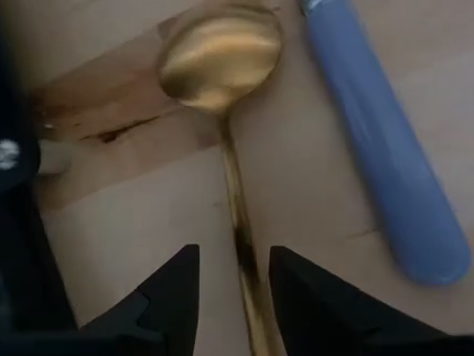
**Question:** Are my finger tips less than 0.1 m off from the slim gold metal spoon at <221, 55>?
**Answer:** Yes

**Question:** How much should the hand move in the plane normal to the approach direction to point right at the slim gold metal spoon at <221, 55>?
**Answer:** Left 0.006 m, then up 0.060 m

